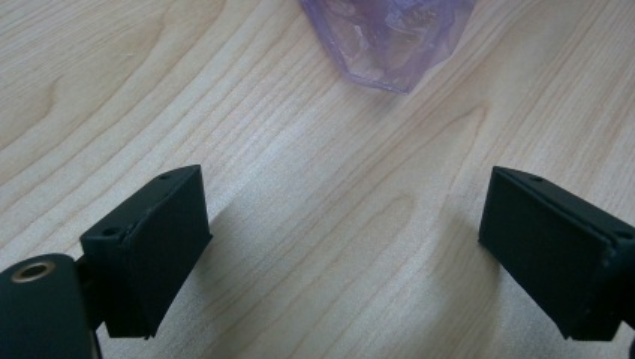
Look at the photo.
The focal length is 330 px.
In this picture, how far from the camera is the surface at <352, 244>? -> 9.9 centimetres
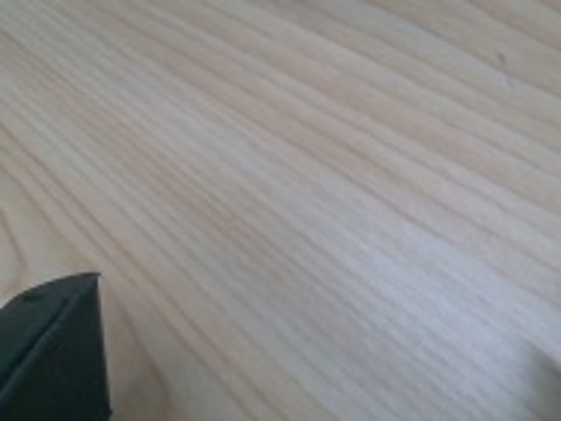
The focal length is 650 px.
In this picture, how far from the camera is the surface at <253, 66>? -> 14.2 centimetres
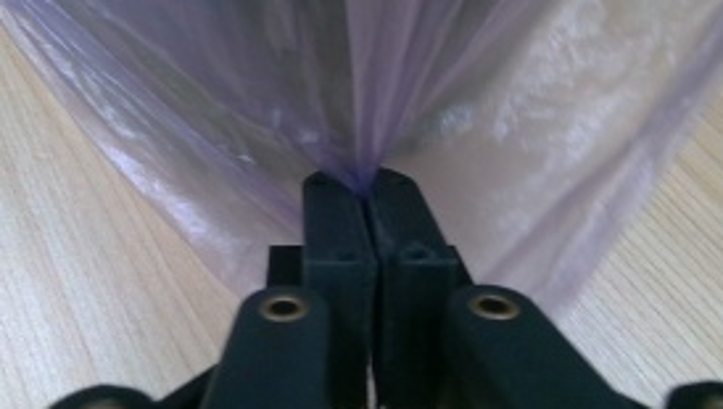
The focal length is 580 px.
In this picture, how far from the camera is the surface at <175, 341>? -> 14.4 centimetres
